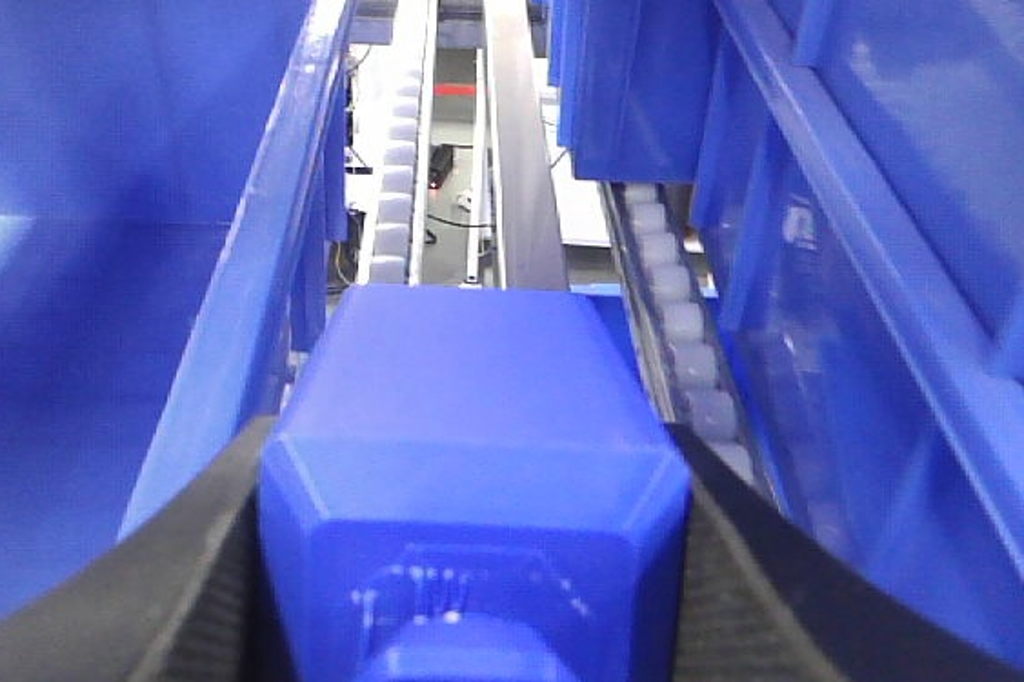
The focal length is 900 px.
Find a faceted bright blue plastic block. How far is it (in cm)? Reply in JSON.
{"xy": [475, 486], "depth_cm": 8.6}
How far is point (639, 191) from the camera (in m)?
0.637
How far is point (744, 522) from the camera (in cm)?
8.9
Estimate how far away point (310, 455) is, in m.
0.091
